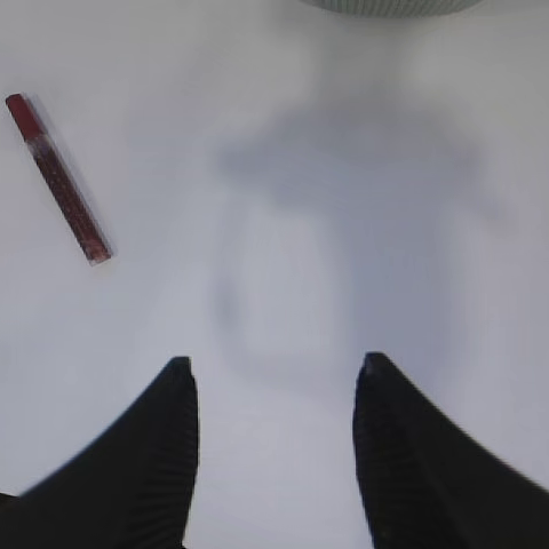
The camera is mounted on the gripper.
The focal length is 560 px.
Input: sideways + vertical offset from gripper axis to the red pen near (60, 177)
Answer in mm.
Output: Left 139 mm, then down 39 mm
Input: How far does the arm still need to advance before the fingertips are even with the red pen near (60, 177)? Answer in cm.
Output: Approx. 27.3 cm
